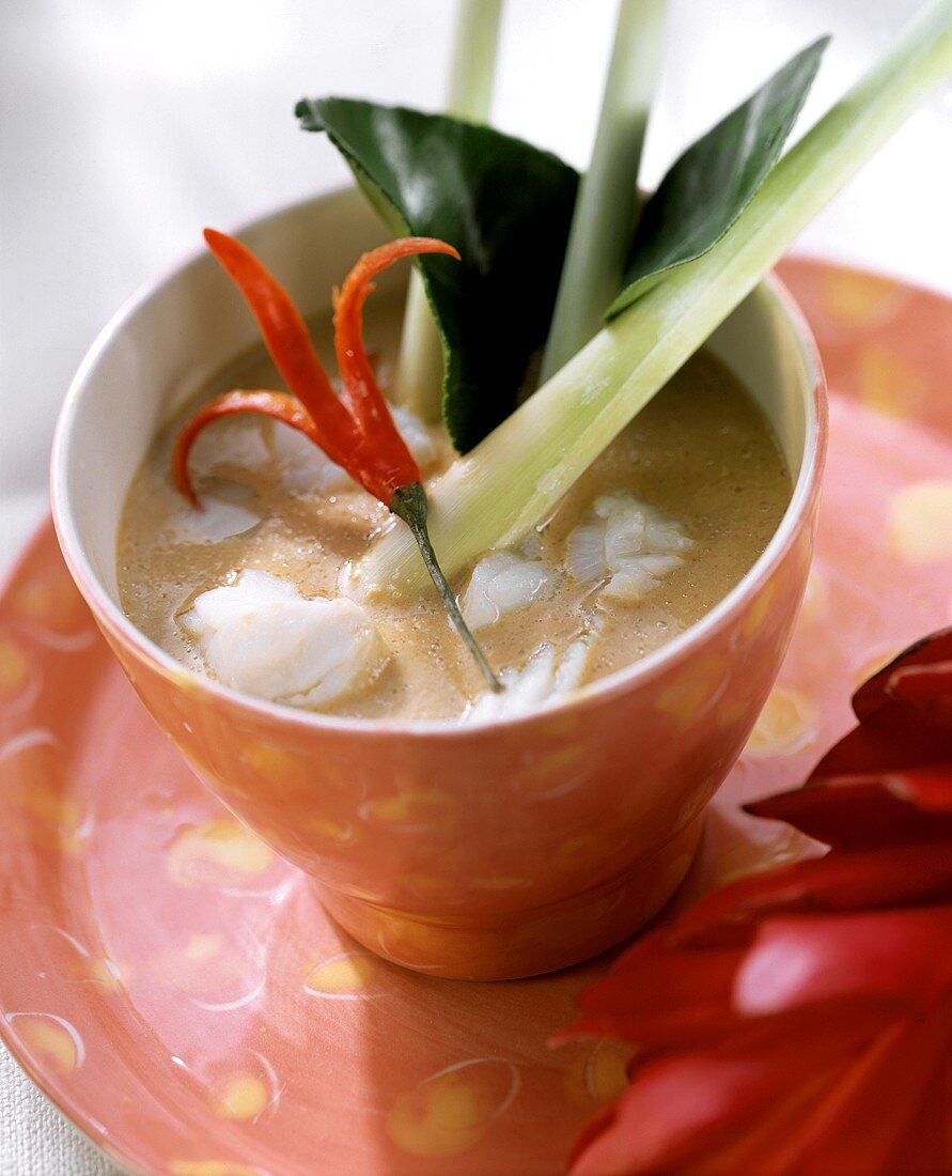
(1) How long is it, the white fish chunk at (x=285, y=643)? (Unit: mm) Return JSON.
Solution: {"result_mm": 30}
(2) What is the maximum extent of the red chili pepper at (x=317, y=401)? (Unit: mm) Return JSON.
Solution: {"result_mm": 83}
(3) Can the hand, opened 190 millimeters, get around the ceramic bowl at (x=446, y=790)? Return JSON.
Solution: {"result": true}
